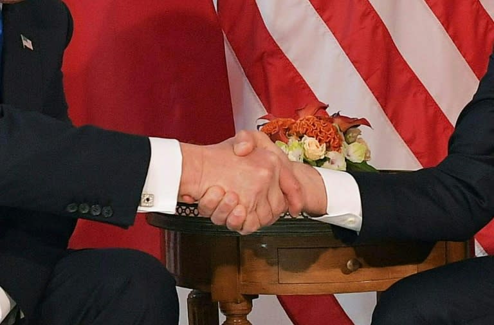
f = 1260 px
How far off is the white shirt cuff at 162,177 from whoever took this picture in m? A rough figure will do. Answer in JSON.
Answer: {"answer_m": 1.7}
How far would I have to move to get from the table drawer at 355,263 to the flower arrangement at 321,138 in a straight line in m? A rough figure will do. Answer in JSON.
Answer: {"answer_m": 0.2}
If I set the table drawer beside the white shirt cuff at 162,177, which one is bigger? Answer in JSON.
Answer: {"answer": "table drawer"}
